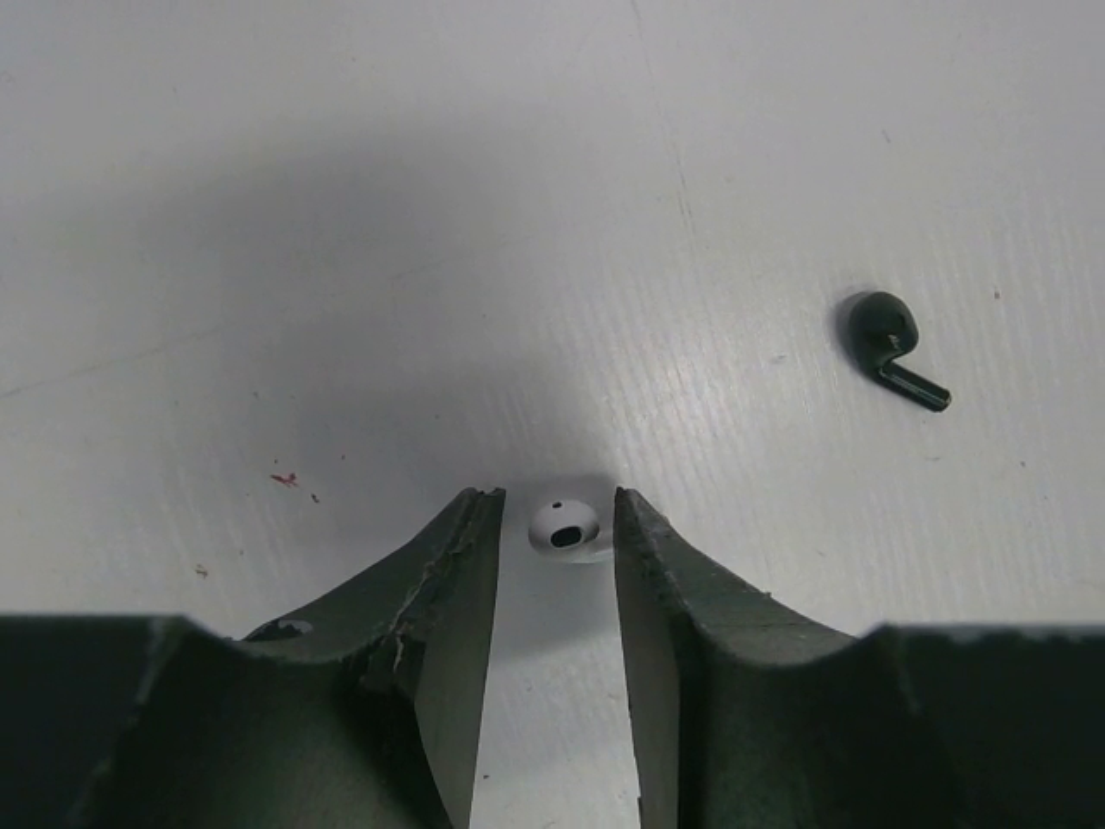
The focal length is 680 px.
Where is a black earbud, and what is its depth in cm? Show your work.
Position in the image: (884, 335)
Opposite edges: (864, 298), (914, 401)
Span in pixels = sqrt((914 - 864)**2 + (401 - 298)**2) = 114 px
True span ~ 2.7 cm
Depth = focal length * true span / span in pixels = 680 * 2.7 / 114 = 16.1 cm
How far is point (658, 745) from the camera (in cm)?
7.7
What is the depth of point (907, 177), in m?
0.153
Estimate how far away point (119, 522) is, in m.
0.144
